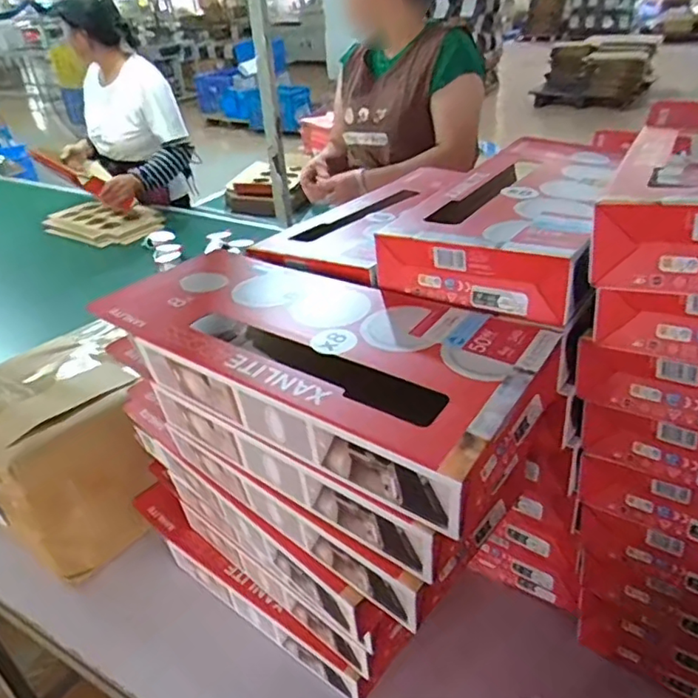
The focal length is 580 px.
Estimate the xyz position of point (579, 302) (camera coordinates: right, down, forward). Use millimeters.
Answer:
(187, -38, 473)

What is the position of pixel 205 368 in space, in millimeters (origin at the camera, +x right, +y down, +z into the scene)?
(-116, 16, 475)

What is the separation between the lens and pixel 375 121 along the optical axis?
146.1 centimetres

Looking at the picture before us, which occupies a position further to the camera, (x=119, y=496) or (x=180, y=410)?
(x=119, y=496)

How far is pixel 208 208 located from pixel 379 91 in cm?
83.9

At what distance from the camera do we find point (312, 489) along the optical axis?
47.4 cm

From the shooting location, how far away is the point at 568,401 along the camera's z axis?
1.703 feet

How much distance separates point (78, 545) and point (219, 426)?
1.294 feet

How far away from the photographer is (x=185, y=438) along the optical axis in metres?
0.592

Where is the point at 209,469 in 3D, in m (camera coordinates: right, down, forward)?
(-0.144, 0.124, 0.602)

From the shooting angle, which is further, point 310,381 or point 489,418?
point 310,381

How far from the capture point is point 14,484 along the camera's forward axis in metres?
0.701

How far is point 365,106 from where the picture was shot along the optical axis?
1501mm

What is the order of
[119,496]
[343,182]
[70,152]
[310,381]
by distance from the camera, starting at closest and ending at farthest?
[310,381], [119,496], [343,182], [70,152]

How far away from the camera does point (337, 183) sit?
145.9 cm

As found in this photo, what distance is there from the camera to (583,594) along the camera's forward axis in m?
0.647

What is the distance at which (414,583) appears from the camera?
44.2 centimetres

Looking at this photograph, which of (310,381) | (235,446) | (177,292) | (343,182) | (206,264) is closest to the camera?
(310,381)

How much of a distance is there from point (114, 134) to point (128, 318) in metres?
1.698

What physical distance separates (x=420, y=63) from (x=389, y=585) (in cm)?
124.9

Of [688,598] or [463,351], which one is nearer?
[463,351]

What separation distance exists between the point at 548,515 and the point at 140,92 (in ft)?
6.103

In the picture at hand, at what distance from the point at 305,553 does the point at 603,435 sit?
29.3cm
